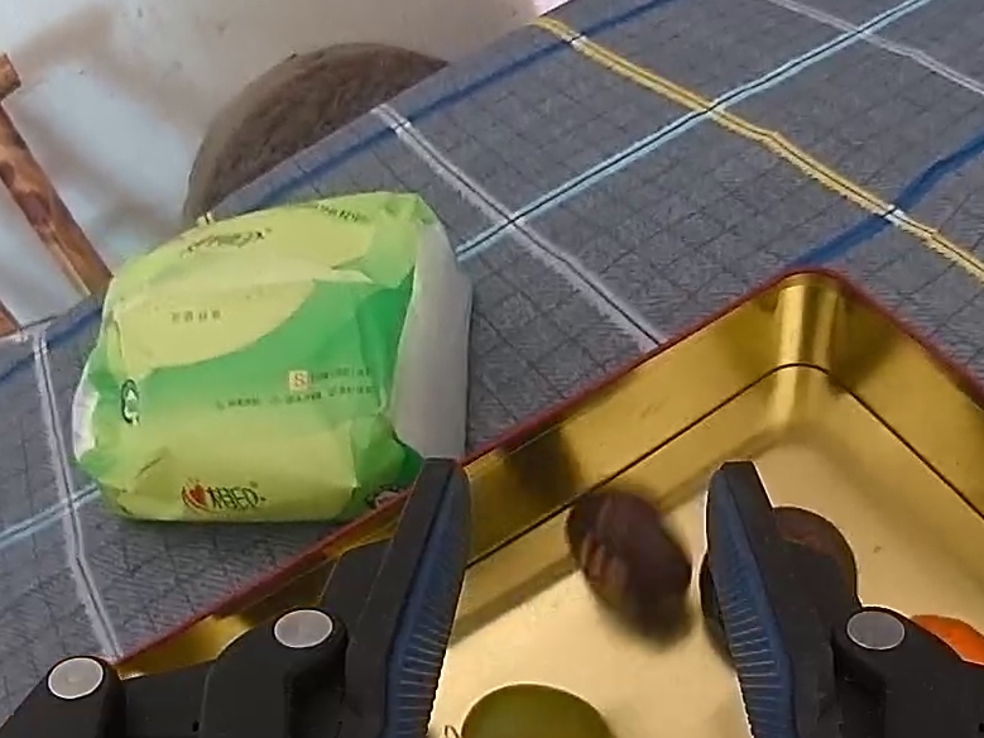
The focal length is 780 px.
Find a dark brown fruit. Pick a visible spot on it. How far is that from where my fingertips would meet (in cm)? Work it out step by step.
Where the fingertips would meet: pixel (588, 492), depth ≈ 12.9 cm
Dark brown fruit: pixel (632, 559), depth ≈ 19.3 cm
Forward = object depth − fingertip depth = 19.3 − 12.9 = 6.4 cm
Right of the fingertips ≈ 1.2 cm
Down from the fingertips ≈ 3.7 cm
Straight-line distance = √(forward² + right² + down²) = √(6.4² + 1.2² + 3.7²) = 7.5 cm
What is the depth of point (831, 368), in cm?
23.1
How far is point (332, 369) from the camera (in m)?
0.213
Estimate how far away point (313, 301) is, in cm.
22.0
